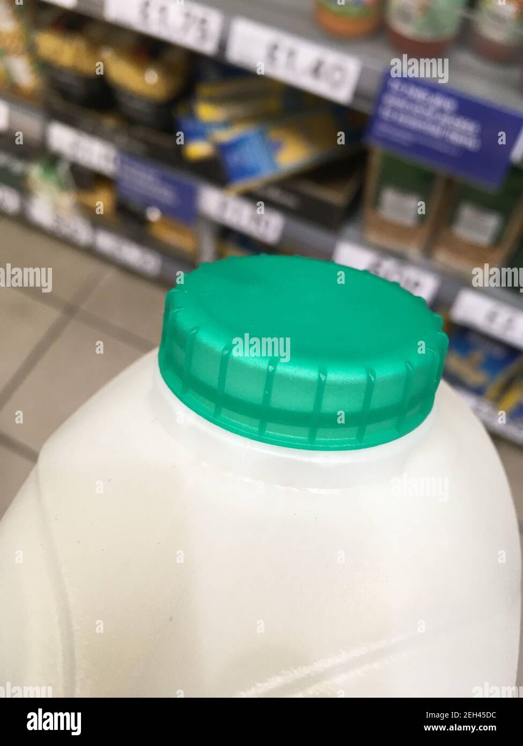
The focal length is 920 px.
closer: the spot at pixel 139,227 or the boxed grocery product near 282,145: The boxed grocery product near 282,145.
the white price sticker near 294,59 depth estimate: 0.715 meters.
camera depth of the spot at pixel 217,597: 0.458 meters.
